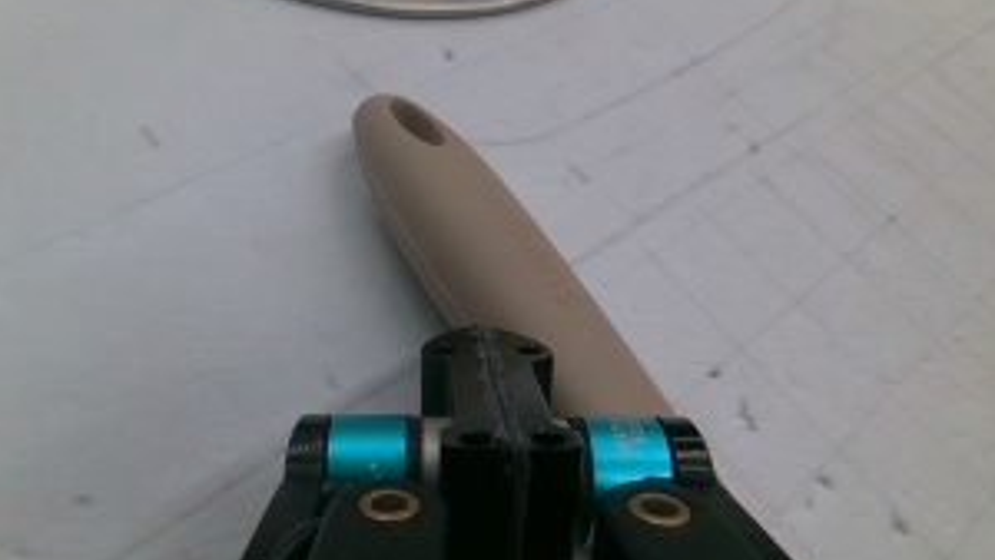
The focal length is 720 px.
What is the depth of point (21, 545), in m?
0.092
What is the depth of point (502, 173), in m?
0.140
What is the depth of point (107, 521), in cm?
9.6
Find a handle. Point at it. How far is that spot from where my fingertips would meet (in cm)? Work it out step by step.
Where the fingertips would meet: pixel (473, 405), depth ≈ 11.4 cm
Handle: pixel (495, 276), depth ≈ 9.9 cm
Ahead = object depth − fingertip depth = 9.9 − 11.4 = -1.5 cm
Right of the fingertips ≈ 0.2 cm
Down from the fingertips ≈ -1.9 cm
Distance = √(ahead² + right² + down²) = √((-1.5)² + 0.2² + (-1.9)²) = 2.4 cm
